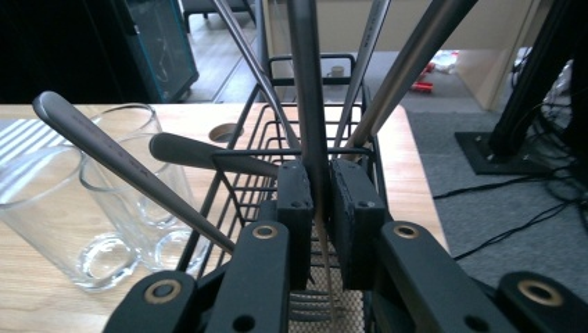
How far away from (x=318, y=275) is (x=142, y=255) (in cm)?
13.9

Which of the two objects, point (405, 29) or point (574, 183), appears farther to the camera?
point (405, 29)

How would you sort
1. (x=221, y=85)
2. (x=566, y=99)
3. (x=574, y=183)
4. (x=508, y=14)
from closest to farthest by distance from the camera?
(x=574, y=183)
(x=508, y=14)
(x=566, y=99)
(x=221, y=85)

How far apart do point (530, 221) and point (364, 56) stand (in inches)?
47.34

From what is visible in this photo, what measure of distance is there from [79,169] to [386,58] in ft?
7.70

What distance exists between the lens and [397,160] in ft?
1.17

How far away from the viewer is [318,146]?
0.305 feet

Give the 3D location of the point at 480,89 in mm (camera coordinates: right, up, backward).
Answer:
(1060, 433, -1691)

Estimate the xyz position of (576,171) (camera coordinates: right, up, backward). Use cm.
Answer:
(110.3, -2.0, -116.6)

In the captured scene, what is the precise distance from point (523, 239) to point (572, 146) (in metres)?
0.49

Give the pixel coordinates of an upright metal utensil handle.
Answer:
(308, 104)

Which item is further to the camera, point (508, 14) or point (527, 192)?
point (508, 14)

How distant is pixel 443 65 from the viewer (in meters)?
2.03

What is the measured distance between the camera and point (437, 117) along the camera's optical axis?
1609 millimetres

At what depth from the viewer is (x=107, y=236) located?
0.23 meters

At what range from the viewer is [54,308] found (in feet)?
0.79

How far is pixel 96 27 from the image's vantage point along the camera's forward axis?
47.63 inches

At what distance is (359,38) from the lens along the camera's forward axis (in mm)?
1474
